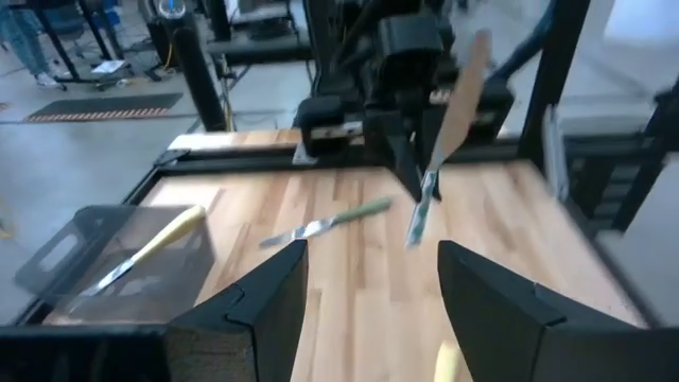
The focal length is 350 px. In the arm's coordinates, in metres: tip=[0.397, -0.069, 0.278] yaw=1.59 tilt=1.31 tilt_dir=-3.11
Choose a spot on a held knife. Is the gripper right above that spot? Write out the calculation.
Held knife: pixel (424, 202)
Going straight down, the gripper lands: below the image
Gap right in the image ≈ 0.049 m
Gap up in the image ≈ 0.135 m
Image right, in the arm's axes = (cos(yaw), sin(yaw)) = (cos(1.59), sin(1.59)) = (-0.019, 1.000)
Image up, in the arm's axes = (-sin(yaw), cos(yaw)) = (-1.000, -0.019)
Move = gap right × image right + gap up × image up = 0.049 × (-0.019, 1.000) + 0.135 × (-1.000, -0.019) = (-0.136, 0.046) m
Goal = tip + move = (0.397, -0.069) + (-0.136, 0.046) = (0.261, -0.023) m
Distance to move = √((-0.136)² + 0.046²) = 0.144 m
Lined up (within 0.02 m)? 0.144 ≥ 0.02, so no
